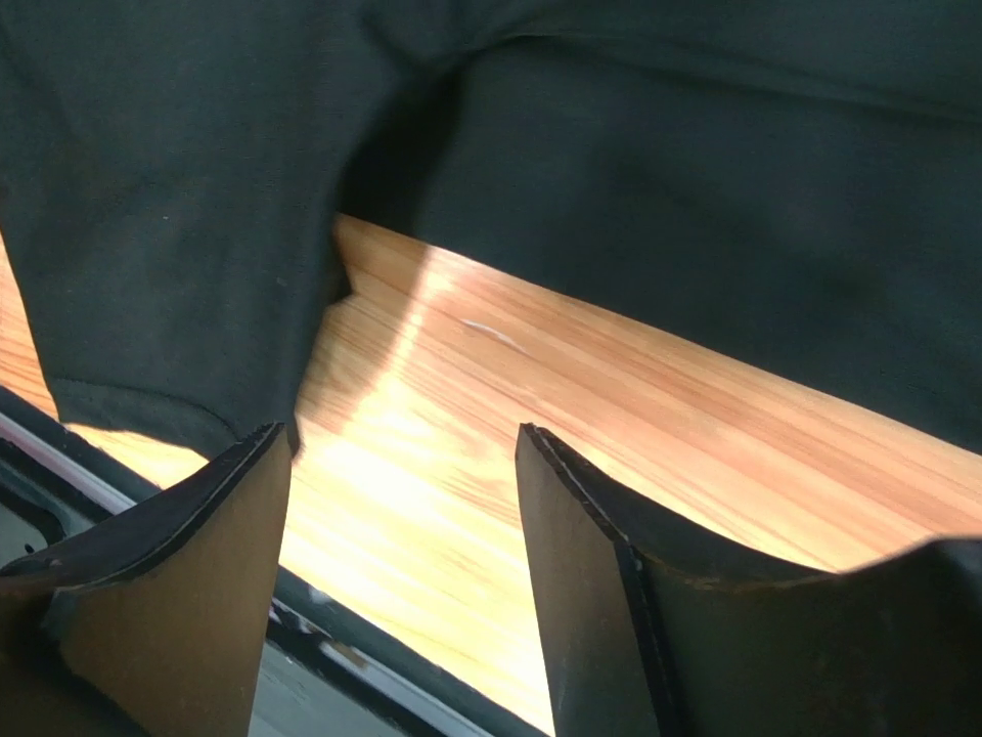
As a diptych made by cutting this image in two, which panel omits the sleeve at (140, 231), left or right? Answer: Right.
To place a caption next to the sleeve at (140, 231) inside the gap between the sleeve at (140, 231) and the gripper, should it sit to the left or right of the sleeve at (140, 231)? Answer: Right.
